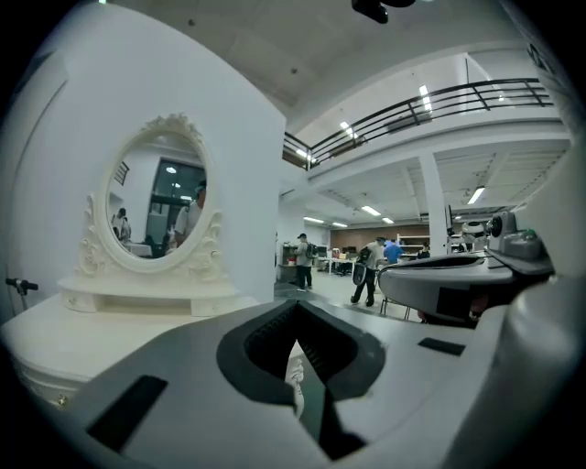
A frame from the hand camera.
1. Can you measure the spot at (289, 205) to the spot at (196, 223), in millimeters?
3764 mm
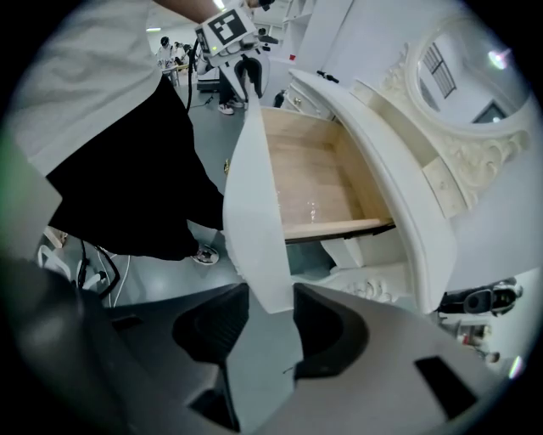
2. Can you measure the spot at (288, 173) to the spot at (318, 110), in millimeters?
272 mm
